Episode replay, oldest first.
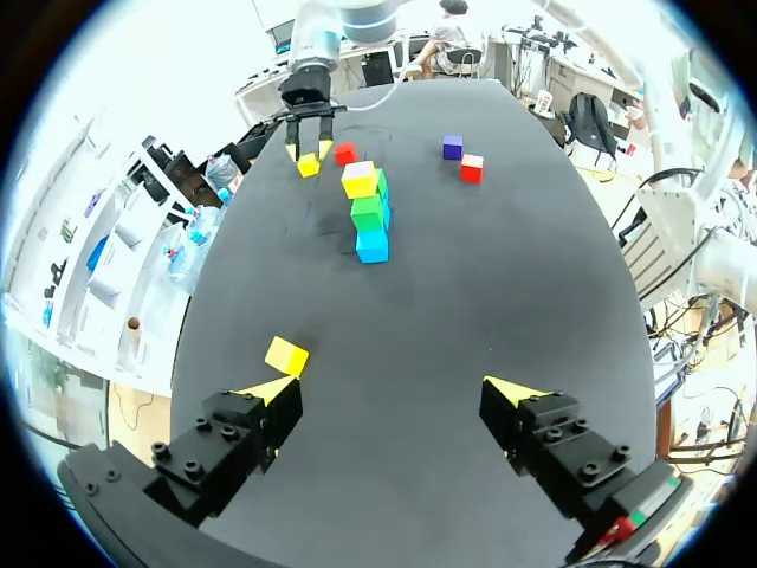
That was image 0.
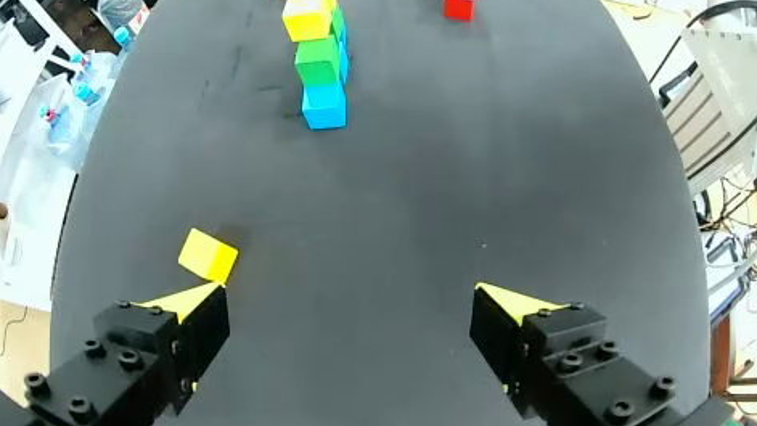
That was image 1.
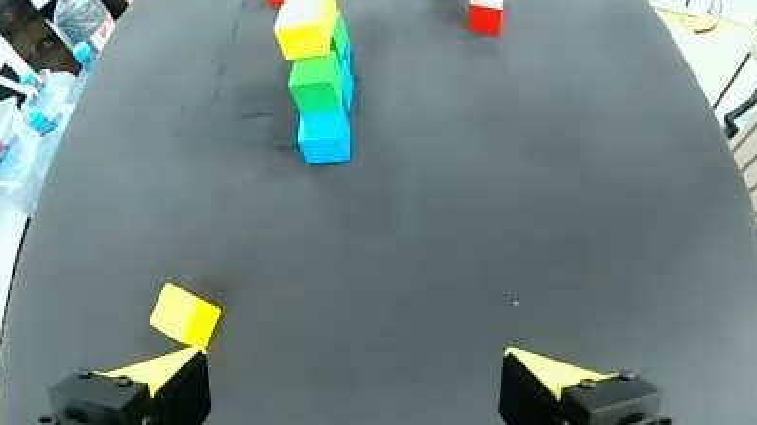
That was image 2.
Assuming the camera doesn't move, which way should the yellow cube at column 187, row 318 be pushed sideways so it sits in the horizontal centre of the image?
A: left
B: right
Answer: B
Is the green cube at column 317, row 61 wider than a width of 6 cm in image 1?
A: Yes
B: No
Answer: B
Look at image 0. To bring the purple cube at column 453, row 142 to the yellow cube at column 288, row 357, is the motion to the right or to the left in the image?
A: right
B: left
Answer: B
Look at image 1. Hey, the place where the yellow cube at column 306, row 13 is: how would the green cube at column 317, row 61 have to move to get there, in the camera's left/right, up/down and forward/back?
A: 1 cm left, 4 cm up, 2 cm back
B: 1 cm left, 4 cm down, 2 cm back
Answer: A
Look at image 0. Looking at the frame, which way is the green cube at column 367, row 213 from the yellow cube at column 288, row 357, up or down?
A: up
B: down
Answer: A
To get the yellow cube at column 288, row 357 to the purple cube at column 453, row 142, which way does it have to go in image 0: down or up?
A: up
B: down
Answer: A
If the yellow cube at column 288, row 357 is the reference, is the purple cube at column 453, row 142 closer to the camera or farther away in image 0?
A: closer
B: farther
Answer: B
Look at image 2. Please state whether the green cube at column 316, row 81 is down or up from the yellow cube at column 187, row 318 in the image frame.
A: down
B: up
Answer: B
